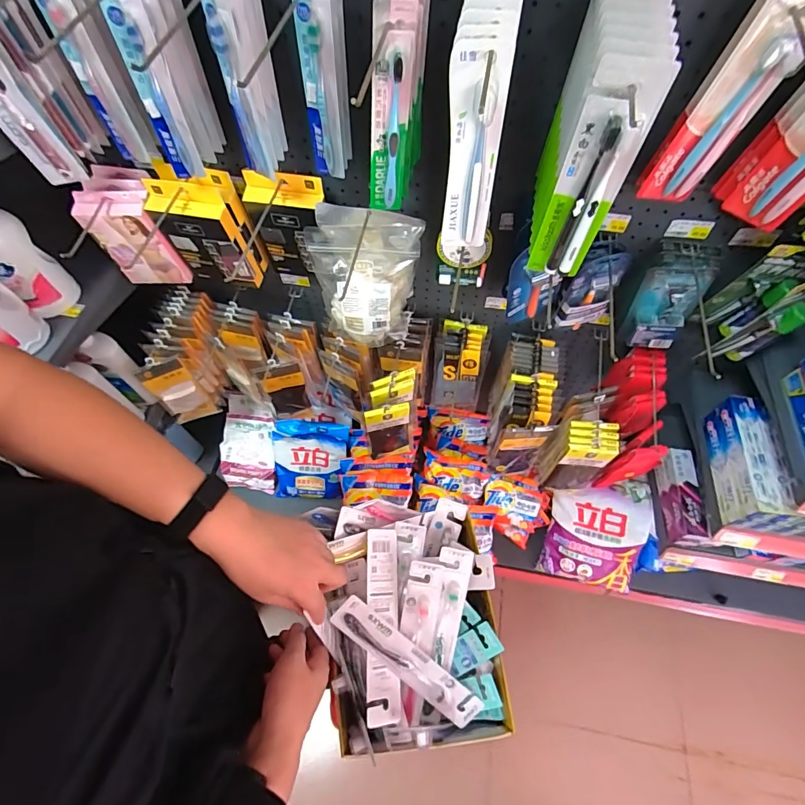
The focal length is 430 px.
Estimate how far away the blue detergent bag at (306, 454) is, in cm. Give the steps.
Edge pixels: (310, 420), (310, 498)
Real size across the view ≈ 23.8 cm
Size in the image = 498 − 420 = 78 px
Distance from the camera = focal length × real size / size in the image = 430 × 23.8 / 78 = 131.2 cm
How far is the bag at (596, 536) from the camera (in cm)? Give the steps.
Edge pixels: (545, 534), (653, 534)
Real size across the view ≈ 30.7 cm
Size in the image = 653 − 545 = 108 px
Distance from the camera = focal length × real size / size in the image = 430 × 30.7 / 108 = 122.2 cm
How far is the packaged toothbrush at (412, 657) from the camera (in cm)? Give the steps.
Edge pixels: (340, 607), (474, 717)
Real size across the view ≈ 23.6 cm
Size in the image = √((474 − 340)² + (717 − 607)²) = 173 px
Distance from the camera = focal length × real size / size in the image = 430 × 23.6 / 173 = 58.7 cm
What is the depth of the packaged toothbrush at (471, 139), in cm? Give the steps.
Edge pixels: (482, 50), (471, 248)
Real size across the view ≈ 23.2 cm
Size in the image = √((482 − 471)² + (248 − 50)²) = 198 px
Distance from the camera = focal length × real size / size in the image = 430 × 23.2 / 198 = 50.4 cm
